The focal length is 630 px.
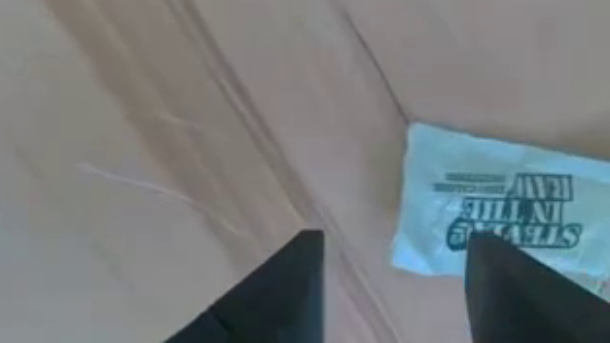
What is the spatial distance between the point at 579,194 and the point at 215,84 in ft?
0.30

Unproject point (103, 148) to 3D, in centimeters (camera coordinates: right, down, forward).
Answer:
(-4.2, -0.5, 13.4)

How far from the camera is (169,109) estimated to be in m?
0.13

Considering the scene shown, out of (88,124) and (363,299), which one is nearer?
(88,124)

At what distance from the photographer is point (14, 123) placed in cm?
13.0

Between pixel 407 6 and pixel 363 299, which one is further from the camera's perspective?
pixel 363 299

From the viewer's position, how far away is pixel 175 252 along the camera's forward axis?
0.471 ft

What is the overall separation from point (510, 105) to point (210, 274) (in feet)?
0.26

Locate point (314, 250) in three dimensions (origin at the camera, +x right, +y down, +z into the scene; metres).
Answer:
(0.002, 0.011, 0.091)

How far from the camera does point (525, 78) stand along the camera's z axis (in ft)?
0.46

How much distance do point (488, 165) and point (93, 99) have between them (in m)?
0.09

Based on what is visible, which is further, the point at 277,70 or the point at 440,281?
the point at 440,281

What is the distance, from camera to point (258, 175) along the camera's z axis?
14.0cm

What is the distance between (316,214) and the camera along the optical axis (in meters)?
0.14

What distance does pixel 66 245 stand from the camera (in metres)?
0.14

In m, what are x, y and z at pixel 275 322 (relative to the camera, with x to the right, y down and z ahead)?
(-0.003, 0.016, 0.068)

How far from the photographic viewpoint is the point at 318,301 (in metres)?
0.07

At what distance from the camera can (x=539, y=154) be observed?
14.5 cm

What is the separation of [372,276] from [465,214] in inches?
1.05

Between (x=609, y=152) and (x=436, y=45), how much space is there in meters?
0.05
